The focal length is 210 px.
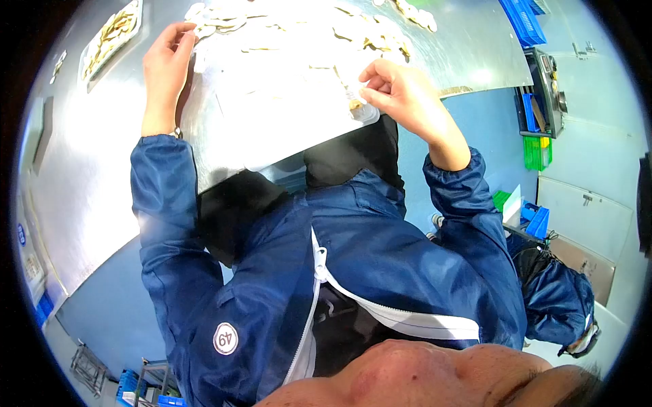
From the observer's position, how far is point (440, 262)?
167 mm

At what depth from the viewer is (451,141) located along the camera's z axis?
22.5 cm

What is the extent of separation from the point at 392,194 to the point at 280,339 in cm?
37.2

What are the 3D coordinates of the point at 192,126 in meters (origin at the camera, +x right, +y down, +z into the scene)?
(-0.217, -0.117, 0.241)

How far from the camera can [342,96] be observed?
0.289 meters

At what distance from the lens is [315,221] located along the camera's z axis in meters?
0.234

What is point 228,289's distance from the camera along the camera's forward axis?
16.6cm

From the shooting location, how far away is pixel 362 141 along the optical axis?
399 millimetres

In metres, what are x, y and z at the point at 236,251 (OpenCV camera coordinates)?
(-0.170, 0.079, 0.314)

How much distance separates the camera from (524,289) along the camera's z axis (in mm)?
550

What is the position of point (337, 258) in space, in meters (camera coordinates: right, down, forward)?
(0.000, 0.044, 0.168)

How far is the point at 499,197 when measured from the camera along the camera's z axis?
1400mm

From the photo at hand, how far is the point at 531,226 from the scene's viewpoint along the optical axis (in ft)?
3.467
